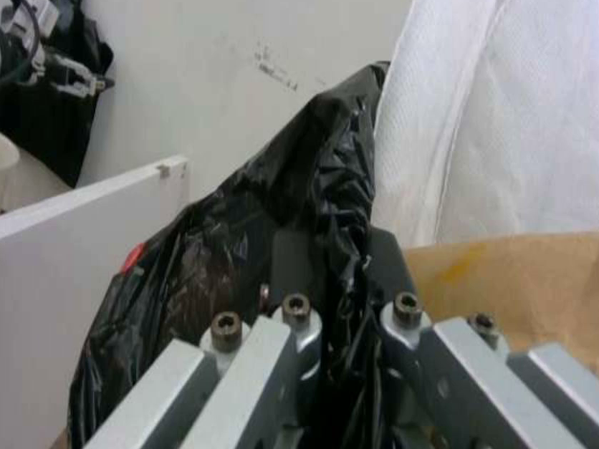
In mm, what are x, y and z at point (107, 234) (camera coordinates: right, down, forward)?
(-326, 13, 586)

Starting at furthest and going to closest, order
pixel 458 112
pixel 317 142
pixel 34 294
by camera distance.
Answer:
1. pixel 34 294
2. pixel 458 112
3. pixel 317 142

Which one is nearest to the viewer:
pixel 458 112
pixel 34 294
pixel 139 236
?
pixel 458 112

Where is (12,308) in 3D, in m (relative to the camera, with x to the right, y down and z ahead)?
(-0.337, 0.074, 0.402)

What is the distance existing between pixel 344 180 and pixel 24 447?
0.67 metres

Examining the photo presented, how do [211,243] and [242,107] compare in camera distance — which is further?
[242,107]

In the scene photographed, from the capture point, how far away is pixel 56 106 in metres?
0.86

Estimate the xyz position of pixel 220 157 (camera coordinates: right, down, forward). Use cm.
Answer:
(-21.1, -13.5, 93.2)

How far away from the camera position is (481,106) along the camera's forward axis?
0.17 metres

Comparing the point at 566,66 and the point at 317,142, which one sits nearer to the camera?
the point at 317,142

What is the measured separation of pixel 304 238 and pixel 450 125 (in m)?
0.09

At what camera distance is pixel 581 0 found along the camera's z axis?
0.17m

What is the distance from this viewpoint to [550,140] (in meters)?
0.17

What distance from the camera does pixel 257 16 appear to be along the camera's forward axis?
877 mm

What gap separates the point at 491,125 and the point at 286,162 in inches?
4.34

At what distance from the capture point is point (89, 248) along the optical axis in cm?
54.4

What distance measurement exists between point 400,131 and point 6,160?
3.136ft

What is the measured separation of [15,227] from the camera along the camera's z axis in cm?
37.0

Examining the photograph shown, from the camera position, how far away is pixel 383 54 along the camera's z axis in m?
0.88

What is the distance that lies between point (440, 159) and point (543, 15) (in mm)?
77

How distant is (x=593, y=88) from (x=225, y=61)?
0.84m

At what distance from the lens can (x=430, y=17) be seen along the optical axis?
0.419 feet

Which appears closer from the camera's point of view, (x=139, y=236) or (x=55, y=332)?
(x=55, y=332)
